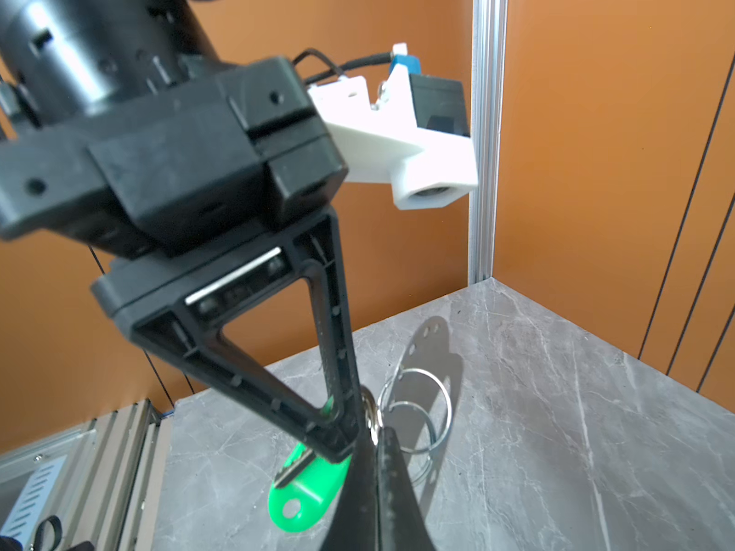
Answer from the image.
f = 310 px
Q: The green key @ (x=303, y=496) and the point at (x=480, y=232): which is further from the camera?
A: the point at (x=480, y=232)
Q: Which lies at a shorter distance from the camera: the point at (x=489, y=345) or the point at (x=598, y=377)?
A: the point at (x=598, y=377)
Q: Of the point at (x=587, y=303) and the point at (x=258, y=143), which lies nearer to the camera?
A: the point at (x=258, y=143)
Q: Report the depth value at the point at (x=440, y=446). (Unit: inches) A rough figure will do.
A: 16 inches
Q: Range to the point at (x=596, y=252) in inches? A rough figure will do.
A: 20 inches
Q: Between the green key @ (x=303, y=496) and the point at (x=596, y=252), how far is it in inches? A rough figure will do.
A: 22 inches
